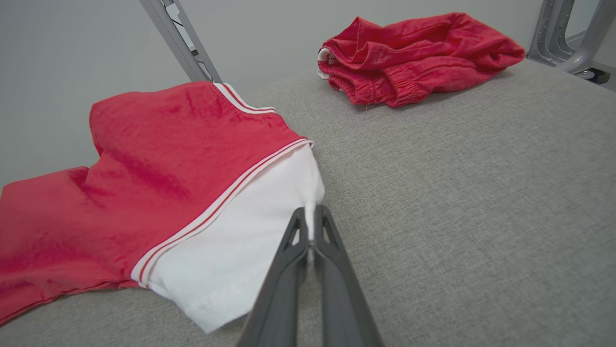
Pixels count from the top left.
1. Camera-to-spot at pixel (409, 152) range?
6.9 in
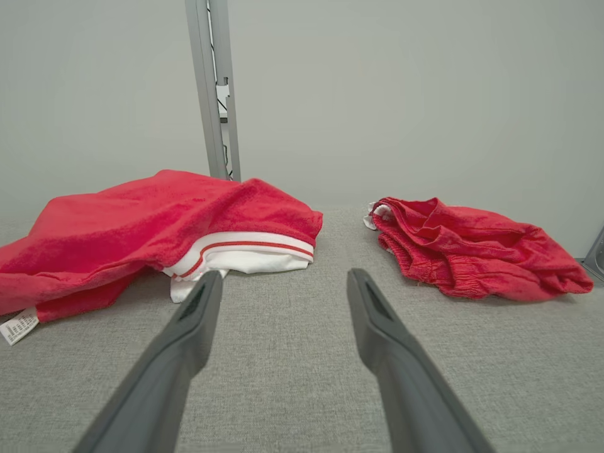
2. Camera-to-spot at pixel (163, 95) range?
23.7 in
